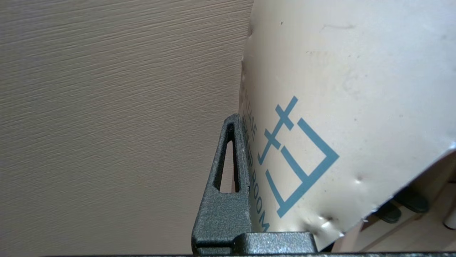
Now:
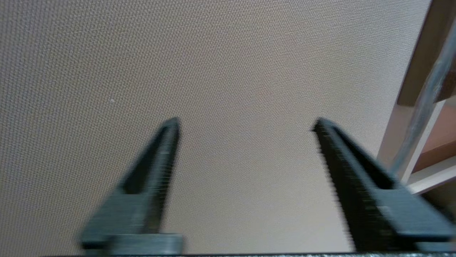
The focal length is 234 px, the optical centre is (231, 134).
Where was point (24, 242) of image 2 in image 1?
out of view
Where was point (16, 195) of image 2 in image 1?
out of view
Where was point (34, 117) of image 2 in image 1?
out of view
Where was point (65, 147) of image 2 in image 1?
out of view
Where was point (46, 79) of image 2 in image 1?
out of view
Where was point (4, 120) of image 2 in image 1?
out of view
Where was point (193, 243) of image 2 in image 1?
out of view
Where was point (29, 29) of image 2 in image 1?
out of view
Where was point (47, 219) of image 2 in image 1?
out of view
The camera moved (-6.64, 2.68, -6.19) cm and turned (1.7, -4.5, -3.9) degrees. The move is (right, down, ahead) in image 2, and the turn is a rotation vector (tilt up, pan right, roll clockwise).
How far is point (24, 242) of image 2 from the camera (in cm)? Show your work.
Same point in image 1: out of view, so can't triangulate
Depth ≈ 16.5 cm
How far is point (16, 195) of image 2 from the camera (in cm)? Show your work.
Same point in image 1: out of view, so can't triangulate
Depth ≈ 14.7 cm
